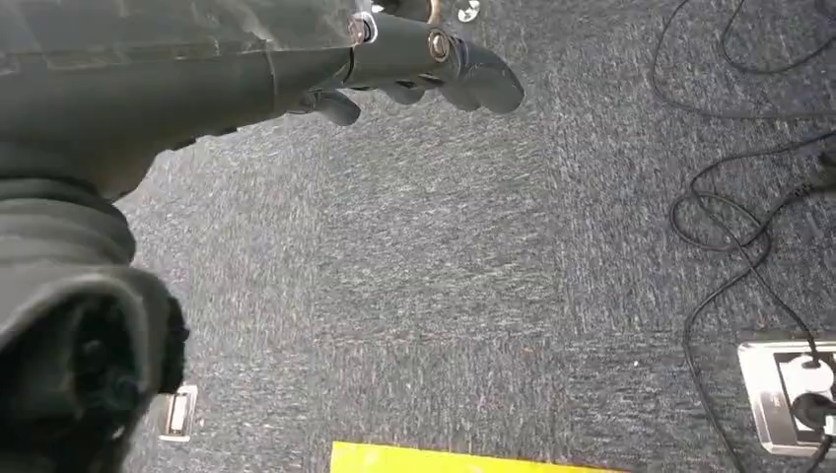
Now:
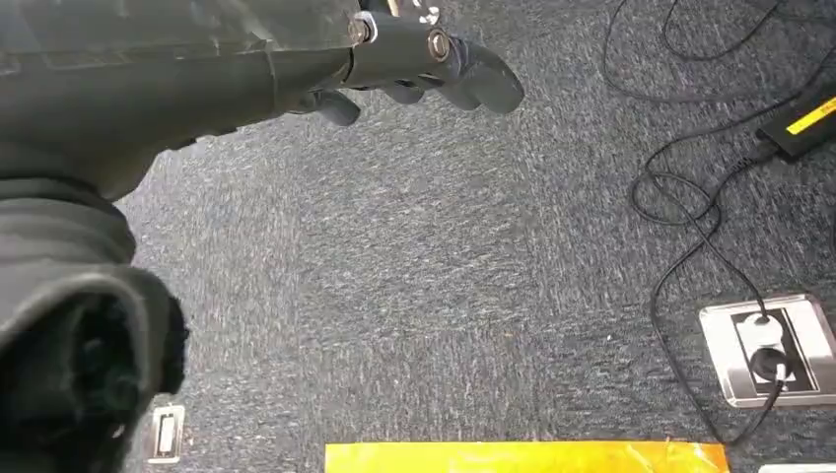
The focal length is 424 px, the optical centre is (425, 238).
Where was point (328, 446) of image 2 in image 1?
[335, 444]
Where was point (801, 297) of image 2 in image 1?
out of view
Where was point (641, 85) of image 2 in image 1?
[691, 96]
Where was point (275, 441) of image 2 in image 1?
[283, 432]
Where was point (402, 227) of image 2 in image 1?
[426, 227]
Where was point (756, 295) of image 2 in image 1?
[806, 334]
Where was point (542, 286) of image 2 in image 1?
[568, 302]
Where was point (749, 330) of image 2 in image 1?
[794, 372]
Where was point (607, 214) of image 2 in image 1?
[644, 232]
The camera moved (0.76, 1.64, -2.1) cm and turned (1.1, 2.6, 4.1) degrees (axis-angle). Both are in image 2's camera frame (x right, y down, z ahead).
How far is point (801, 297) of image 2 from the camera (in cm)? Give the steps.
Match in image 1: out of view, so can't triangulate
Estimated depth ≈ 44.9 cm
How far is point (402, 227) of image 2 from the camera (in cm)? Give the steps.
Match in image 1: (426, 227)
Lens distortion: small
Corrected for the turn = (426, 227) rotated by (-1.1, -2.6, -4.1) degrees = (406, 236)
Shift in y = 236 − 227 = 9 px, too small to triangulate
Estimated depth ≈ 76.6 cm
